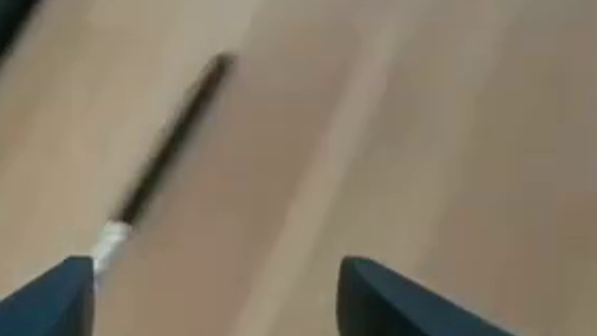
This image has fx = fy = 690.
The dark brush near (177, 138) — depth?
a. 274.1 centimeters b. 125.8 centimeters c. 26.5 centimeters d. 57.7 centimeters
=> c
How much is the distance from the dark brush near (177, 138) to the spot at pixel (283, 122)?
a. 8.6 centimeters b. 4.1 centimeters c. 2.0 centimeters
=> b
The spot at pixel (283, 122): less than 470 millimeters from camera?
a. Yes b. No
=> a
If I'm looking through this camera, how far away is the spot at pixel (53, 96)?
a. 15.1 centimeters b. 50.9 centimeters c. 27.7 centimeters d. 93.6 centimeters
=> c
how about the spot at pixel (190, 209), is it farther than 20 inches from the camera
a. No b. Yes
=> a
